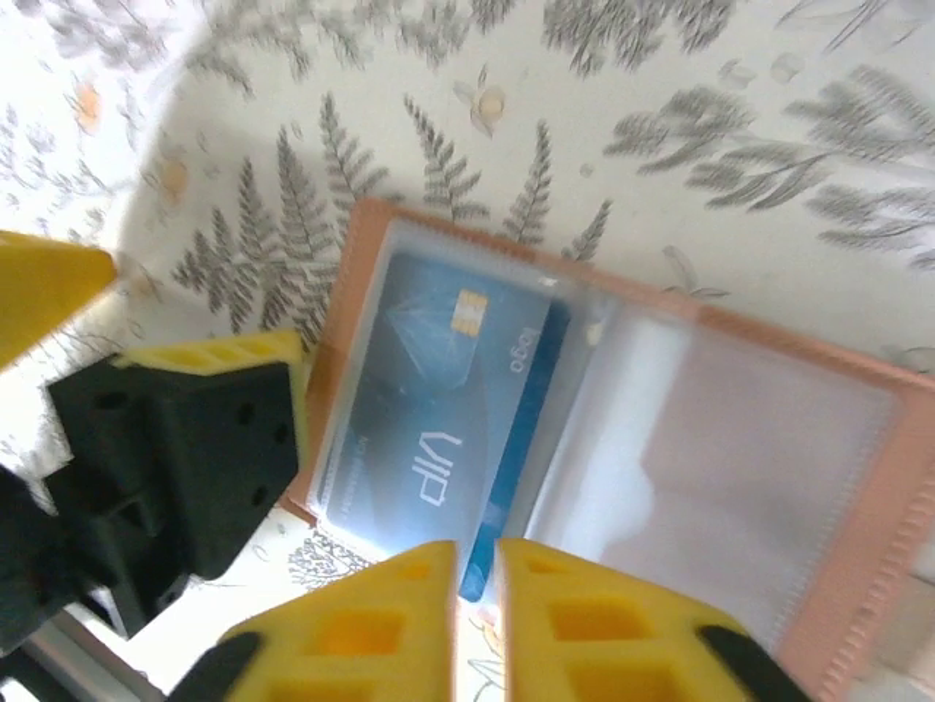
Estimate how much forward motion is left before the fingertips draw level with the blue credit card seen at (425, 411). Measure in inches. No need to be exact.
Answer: 3 in
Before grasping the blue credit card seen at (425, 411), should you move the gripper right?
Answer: no
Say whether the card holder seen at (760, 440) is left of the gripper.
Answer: no
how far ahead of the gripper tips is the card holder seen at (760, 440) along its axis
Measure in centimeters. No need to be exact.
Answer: 4 cm
